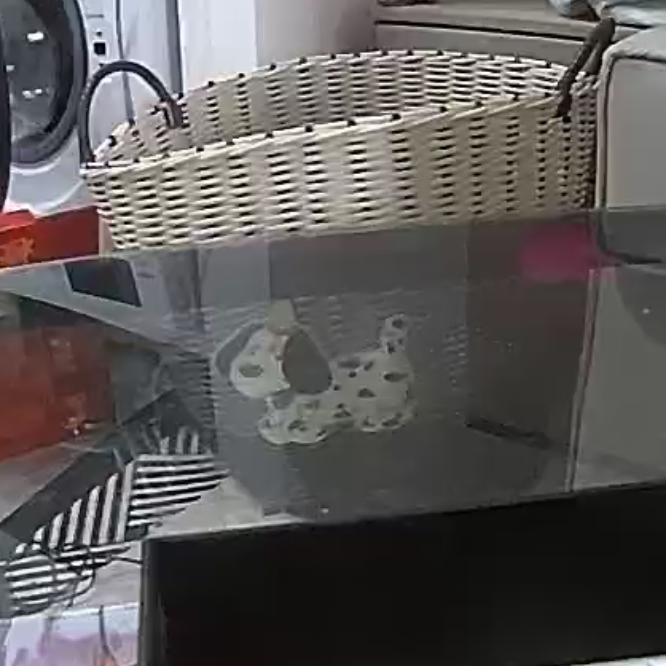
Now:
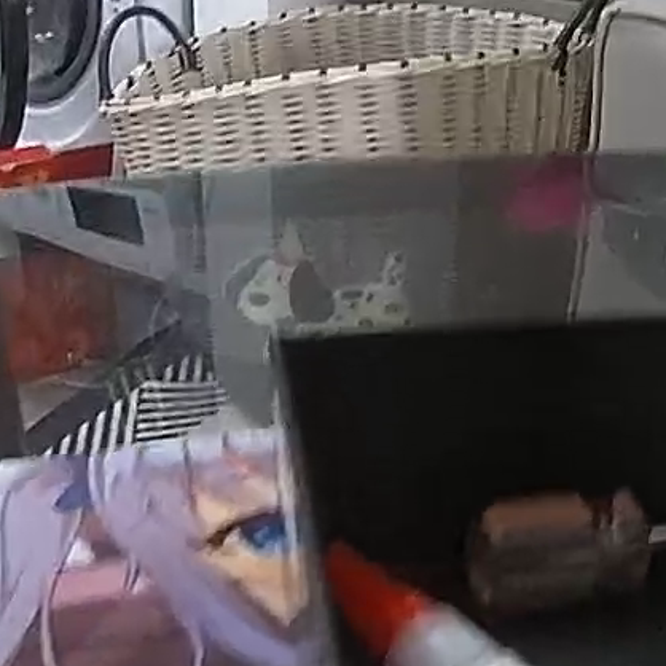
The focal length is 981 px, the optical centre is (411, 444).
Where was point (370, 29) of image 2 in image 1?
[363, 79]
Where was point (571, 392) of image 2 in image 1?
[551, 584]
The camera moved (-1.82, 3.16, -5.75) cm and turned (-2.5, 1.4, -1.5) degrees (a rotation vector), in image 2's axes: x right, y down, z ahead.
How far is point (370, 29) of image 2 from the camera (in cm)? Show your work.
Match in image 1: (363, 79)
Lens distortion: too large to triangulate
Estimated depth ≈ 113.0 cm
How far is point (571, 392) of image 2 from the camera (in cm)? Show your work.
Match in image 1: (551, 584)
Lens distortion: small
With the camera's turn undone = (551, 584) rotated by (2.5, -1.4, 1.5) degrees = (523, 543)
Parallax in y = 543 - 392 = 151 px
Pixels from centre = 543 - 444 = 99 px
Depth = (focal length * move down - pixels from centre * move ahead) / parallax = (981 * 3.16 - 99 * (-5.75)) / 151 = (3099.96 - (-569.25)) / 151 = 3669.21 / 151 = 24.3 cm
